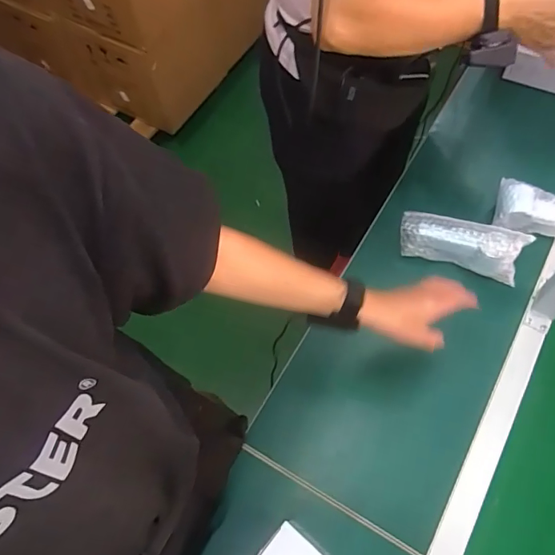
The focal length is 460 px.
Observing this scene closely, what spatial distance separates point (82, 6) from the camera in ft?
4.822

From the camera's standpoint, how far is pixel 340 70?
74.3 centimetres

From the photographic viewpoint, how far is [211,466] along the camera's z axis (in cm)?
55.6

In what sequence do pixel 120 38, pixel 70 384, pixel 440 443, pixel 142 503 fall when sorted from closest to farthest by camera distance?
pixel 70 384, pixel 142 503, pixel 440 443, pixel 120 38

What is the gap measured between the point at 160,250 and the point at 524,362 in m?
0.622

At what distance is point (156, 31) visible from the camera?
1694mm

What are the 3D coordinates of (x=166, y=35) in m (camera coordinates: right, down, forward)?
(-0.399, -0.875, 1.712)

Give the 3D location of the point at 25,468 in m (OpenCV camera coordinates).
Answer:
(-0.145, 0.111, 0.275)

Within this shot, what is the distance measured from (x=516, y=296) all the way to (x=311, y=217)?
49.7 cm

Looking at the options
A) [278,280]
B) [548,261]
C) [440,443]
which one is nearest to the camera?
[278,280]

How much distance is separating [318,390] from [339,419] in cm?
5.8

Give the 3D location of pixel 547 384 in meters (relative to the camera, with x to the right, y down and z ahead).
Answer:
(0.445, 0.176, 0.733)

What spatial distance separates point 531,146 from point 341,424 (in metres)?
0.709

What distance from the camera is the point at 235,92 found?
190.9 centimetres

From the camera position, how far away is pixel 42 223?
25.5cm

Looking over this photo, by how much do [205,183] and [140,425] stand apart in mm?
242

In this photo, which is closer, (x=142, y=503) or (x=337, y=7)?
(x=142, y=503)

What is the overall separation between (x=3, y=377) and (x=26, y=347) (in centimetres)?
1.8

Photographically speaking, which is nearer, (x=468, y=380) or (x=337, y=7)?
(x=337, y=7)

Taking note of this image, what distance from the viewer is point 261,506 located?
0.696 meters

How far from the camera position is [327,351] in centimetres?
78.2

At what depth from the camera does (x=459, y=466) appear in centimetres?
68.6

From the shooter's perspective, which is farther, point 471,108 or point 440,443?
point 471,108
